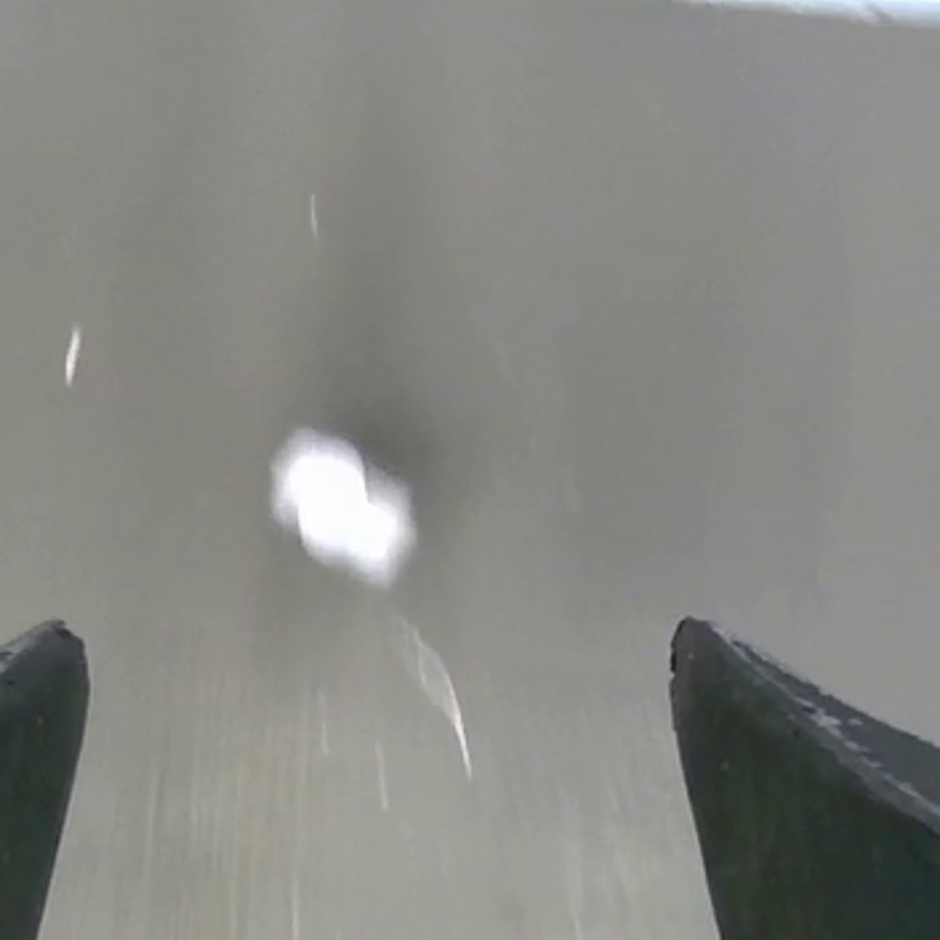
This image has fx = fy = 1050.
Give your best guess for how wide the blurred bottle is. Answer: I'd put it at 2.9 centimetres.
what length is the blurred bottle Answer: About 4.5 centimetres.
